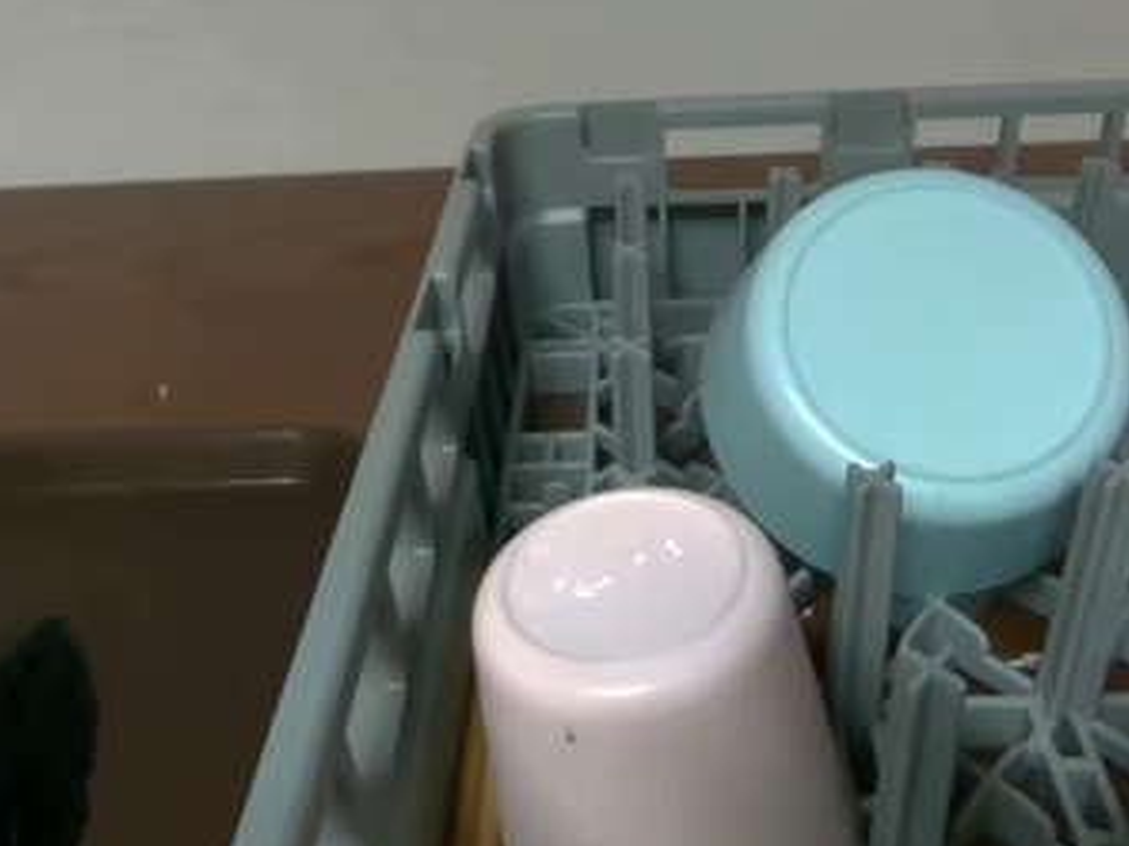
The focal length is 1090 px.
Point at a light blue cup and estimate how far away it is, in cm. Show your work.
Pixel: (924, 341)
Edges: (817, 567), (1012, 192)
Apparent size = √((1012 - 817)² + (567 - 192)²) = 423 px
True size ≈ 11.0 cm
Distance from the camera = focal length · true size / apparent size = 1090 · 11.0 / 423 = 28.3 cm
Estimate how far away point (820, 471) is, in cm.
26.0
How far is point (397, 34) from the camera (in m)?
0.581
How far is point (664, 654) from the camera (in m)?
0.175
